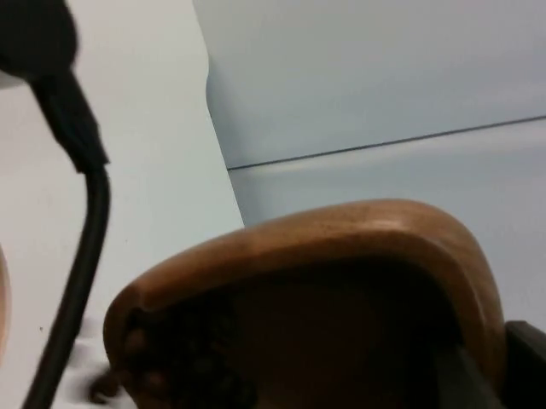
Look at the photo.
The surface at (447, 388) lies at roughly nine centimetres from the camera.
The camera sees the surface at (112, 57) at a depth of forty-nine centimetres.
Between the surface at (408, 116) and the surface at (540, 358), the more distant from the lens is the surface at (408, 116).
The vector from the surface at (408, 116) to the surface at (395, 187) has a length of eight centimetres.
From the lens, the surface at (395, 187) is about fifty-six centimetres away.
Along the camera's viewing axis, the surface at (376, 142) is fifty-five centimetres out.
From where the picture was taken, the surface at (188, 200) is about fifty-six centimetres away.
